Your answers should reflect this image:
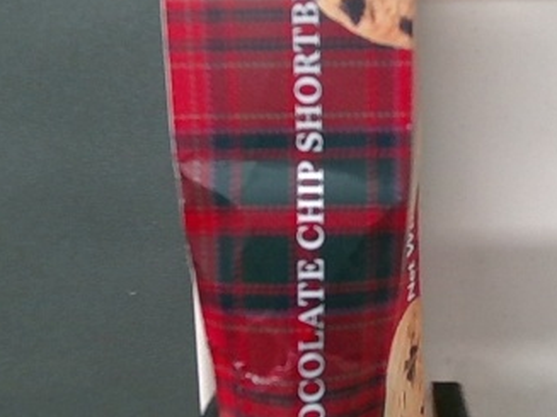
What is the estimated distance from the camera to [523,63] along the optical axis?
0.183 meters

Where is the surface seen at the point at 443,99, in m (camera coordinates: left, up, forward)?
(-0.048, 0.032, 0.188)

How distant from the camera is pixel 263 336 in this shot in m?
0.108

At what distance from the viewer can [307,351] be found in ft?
0.351

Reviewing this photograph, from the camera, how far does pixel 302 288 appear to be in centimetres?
10.6

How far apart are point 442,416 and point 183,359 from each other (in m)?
0.097

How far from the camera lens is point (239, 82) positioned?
0.341 ft

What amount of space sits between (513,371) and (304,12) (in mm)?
141

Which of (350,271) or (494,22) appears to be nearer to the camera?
(350,271)

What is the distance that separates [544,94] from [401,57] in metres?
0.101

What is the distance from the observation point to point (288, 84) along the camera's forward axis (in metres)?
0.103

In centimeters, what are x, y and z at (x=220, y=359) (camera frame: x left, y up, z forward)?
(0.9, -2.5, 11.2)

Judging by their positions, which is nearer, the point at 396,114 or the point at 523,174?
the point at 396,114

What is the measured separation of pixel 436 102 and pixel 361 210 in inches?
3.79

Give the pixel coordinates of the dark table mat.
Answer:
[4, 205]

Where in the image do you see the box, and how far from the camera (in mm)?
[297,205], 104 mm

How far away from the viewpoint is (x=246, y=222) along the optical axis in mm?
106

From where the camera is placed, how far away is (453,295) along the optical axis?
19.5 cm

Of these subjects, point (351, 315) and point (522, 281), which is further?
point (522, 281)
